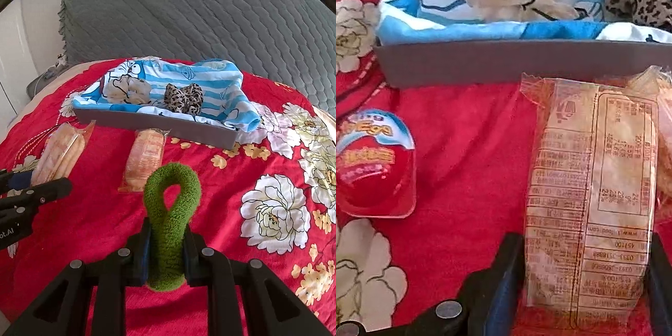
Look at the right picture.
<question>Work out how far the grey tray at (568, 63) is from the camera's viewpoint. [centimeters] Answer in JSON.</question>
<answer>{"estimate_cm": 22.3}</answer>
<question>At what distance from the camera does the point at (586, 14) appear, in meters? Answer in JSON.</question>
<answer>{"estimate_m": 0.246}</answer>
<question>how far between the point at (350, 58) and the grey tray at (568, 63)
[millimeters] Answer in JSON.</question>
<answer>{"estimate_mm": 180}</answer>
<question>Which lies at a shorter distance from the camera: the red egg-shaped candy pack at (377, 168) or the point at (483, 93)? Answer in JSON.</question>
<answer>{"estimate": "red egg-shaped candy pack at (377, 168)"}</answer>
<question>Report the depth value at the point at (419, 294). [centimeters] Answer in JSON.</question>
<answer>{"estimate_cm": 17.0}</answer>
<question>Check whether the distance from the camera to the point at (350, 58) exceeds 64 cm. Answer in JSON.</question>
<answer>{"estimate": false}</answer>
